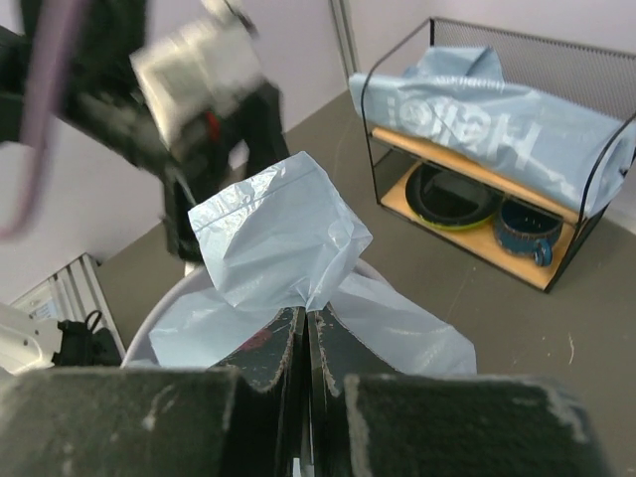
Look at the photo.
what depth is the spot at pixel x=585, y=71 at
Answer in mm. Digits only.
449
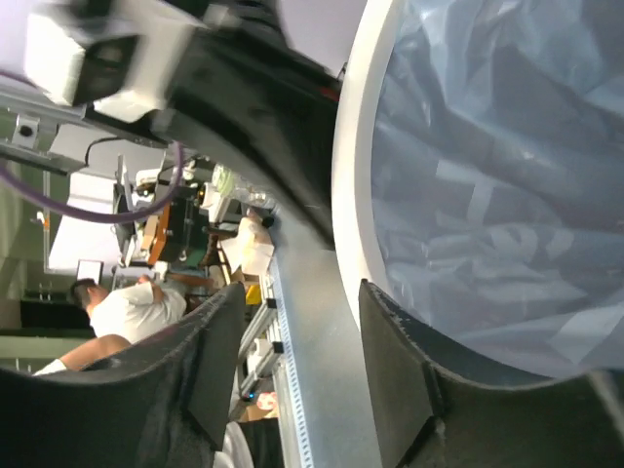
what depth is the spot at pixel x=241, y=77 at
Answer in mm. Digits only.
192
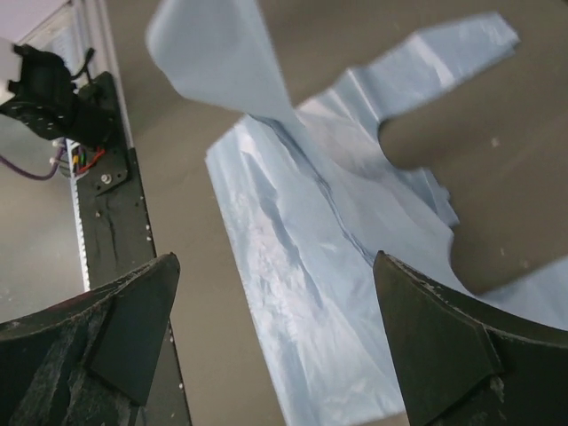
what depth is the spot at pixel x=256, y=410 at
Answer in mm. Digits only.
362
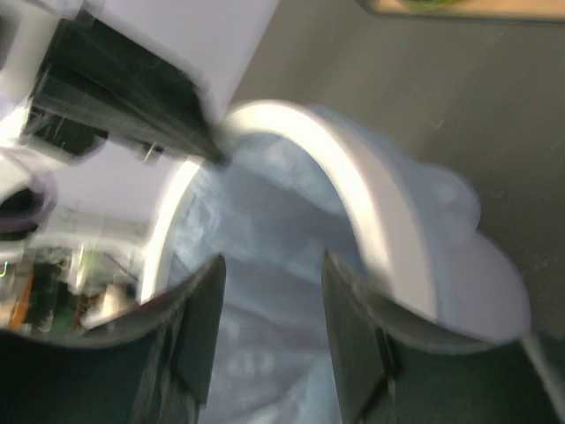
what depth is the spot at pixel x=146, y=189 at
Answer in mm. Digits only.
952
